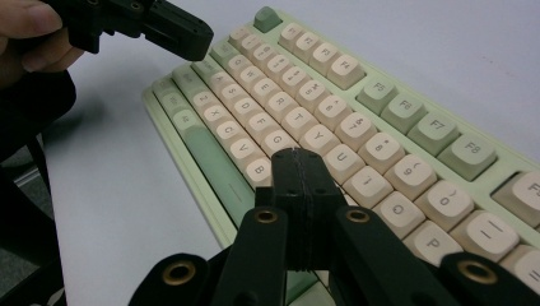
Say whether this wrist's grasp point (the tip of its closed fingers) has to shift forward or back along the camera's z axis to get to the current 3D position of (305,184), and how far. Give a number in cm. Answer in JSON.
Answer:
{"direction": "back", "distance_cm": 3.4}

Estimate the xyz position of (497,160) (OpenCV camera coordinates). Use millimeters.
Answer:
(109, 4, 132)

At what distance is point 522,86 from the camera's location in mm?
188

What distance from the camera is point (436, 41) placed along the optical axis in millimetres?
228

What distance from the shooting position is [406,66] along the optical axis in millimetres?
218

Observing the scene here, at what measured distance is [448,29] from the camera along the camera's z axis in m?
0.233

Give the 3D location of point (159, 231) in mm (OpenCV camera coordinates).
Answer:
(-71, 51, 178)

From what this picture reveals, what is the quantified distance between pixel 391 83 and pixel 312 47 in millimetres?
64

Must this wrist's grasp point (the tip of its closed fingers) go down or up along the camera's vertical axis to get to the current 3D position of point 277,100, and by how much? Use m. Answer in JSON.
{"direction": "up", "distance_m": 0.041}

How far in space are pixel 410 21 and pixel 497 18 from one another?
0.065 metres

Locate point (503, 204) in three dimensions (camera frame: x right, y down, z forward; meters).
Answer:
(0.103, 0.023, 0.120)

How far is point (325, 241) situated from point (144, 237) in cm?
14.3

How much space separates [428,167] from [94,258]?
0.202 m

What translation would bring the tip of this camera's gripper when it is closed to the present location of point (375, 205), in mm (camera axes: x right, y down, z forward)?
(42, 19, 21)

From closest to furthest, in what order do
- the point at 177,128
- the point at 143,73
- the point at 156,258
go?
the point at 156,258, the point at 177,128, the point at 143,73

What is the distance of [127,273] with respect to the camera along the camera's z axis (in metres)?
0.166

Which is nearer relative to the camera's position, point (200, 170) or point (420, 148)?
point (420, 148)

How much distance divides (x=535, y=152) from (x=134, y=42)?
1.231 feet

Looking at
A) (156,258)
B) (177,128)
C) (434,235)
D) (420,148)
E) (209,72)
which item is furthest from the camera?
(209,72)

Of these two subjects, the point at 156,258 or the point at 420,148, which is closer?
the point at 420,148

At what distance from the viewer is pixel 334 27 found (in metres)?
0.265

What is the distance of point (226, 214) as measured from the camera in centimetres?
14.9

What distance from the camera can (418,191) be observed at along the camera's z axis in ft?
0.423

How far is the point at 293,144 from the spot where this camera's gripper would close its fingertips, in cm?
5.0

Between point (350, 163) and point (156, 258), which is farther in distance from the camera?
point (156, 258)

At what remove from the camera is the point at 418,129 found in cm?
14.2

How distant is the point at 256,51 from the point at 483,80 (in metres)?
0.165
